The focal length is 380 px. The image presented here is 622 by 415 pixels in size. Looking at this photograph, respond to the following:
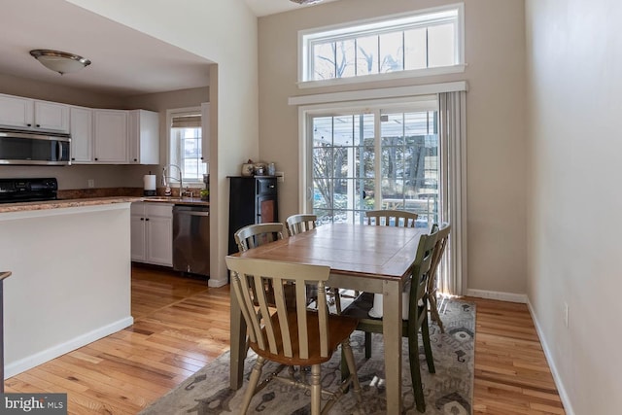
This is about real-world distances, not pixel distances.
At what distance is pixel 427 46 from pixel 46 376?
14.6 feet

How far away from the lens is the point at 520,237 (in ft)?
12.5

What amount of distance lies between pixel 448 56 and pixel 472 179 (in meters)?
1.34

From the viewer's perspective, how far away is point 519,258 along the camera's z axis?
382 cm

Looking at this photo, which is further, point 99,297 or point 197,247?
point 197,247

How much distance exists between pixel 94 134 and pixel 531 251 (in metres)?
5.53

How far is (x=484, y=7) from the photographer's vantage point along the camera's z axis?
3852mm

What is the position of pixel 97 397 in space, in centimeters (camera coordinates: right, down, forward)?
(-120, 107, 216)

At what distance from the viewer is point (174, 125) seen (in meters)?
5.74

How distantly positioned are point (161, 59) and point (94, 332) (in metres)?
2.78

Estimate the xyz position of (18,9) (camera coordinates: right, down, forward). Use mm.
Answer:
(-2199, -1493, 2883)

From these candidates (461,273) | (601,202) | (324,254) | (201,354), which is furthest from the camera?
(461,273)

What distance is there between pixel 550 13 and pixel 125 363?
12.2 feet

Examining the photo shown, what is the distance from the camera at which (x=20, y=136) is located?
173 inches

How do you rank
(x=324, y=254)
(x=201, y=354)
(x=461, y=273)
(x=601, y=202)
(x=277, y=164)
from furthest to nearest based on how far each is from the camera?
(x=277, y=164)
(x=461, y=273)
(x=201, y=354)
(x=324, y=254)
(x=601, y=202)

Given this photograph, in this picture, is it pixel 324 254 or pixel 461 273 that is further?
pixel 461 273

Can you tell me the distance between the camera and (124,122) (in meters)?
5.56

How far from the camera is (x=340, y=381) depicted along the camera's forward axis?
2340 mm

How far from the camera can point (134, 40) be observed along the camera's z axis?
3.47 metres

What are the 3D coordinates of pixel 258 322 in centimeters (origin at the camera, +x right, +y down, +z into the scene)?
(-24, 52, 174)

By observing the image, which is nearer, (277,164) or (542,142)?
(542,142)

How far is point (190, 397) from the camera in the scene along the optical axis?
215 cm

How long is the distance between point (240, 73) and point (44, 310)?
10.7ft
